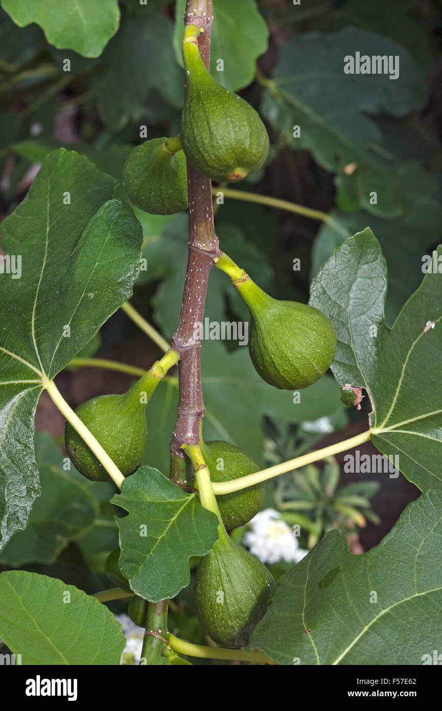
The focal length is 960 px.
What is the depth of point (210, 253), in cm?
42.6
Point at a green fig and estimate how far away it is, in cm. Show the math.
Location: (219, 125)
Edge pixels: (183, 41), (241, 179)
Span in the image = √((241 - 183)² + (179 - 41)²) = 150 px
Physical span ≈ 6.2 cm
Distance = focal length · physical span / span in the image = 960 · 6.2 / 150 = 39.7 cm
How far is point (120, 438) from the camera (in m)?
0.440
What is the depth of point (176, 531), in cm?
42.6
